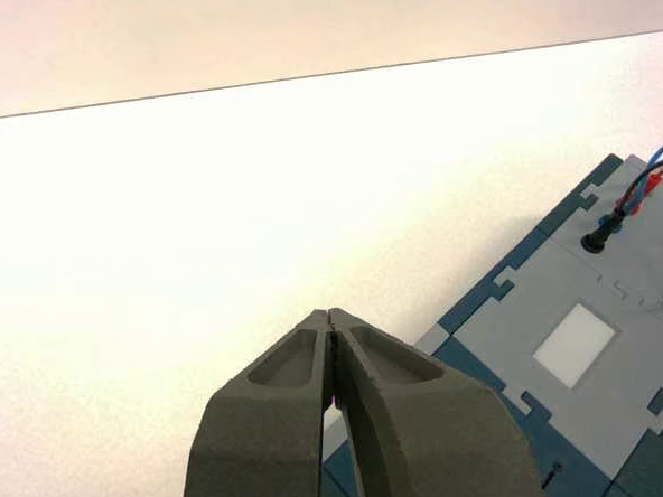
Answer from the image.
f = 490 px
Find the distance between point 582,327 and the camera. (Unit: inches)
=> About 11.3 in.
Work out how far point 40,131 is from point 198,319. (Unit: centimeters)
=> About 21.6 cm.
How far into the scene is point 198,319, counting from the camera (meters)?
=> About 0.305 m.
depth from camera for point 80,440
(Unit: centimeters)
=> About 25.2 cm.
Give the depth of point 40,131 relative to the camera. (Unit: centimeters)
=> About 37.3 cm.
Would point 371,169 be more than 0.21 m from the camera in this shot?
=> Yes.
